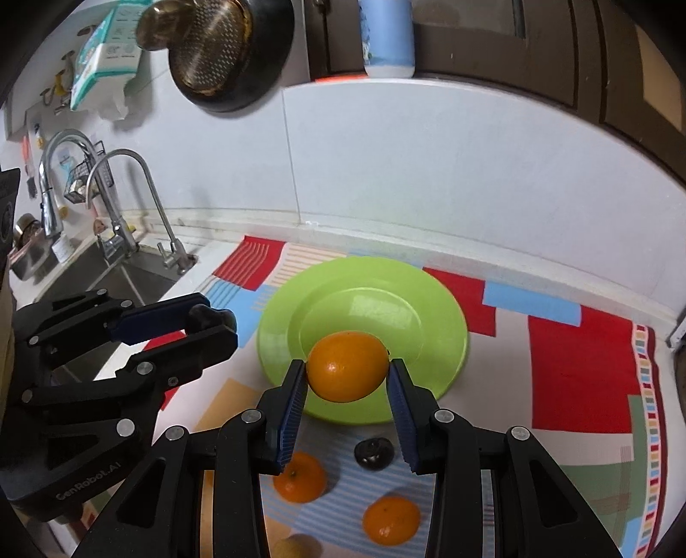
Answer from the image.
depth reading for the spot at pixel x=379, y=129: 25.2 cm
closer one (the spot at pixel x=548, y=198, the spot at pixel x=293, y=486): The spot at pixel x=293, y=486
3D dist the spot at pixel x=379, y=129 to the spot at pixel x=548, y=198: 20.9 cm
